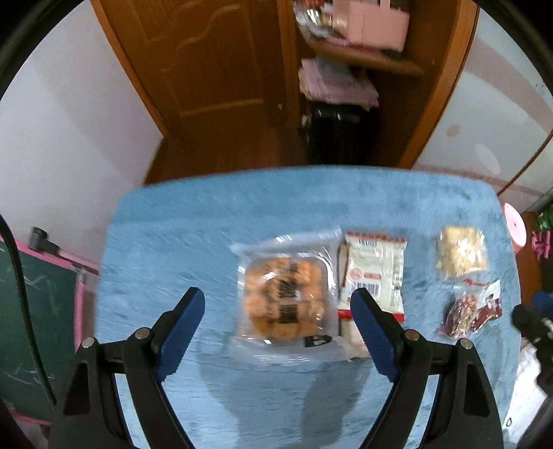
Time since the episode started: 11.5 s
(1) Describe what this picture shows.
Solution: Two dark gripper fingers reach over a pale blue, cloth-like surface where several packaged items lie, with wooden furniture behind.
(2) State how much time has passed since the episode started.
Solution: 11.5 seconds
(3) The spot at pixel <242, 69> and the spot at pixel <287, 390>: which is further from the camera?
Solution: spot at pixel <242, 69>
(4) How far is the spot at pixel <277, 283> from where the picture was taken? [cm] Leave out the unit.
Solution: 17.3
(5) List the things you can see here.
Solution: I can see a clear bag of round brown pieces, a white and red printed packet, some smaller wrapped items, a blue surface, wooden furniture with a pink box on a shelf, and dark gripper fingers.
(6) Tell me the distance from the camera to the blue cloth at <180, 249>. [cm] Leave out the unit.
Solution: 23.1
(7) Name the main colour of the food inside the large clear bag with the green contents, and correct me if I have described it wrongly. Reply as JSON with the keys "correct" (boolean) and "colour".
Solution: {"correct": false, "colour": "orange-brown"}
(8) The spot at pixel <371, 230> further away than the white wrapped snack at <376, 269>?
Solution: yes
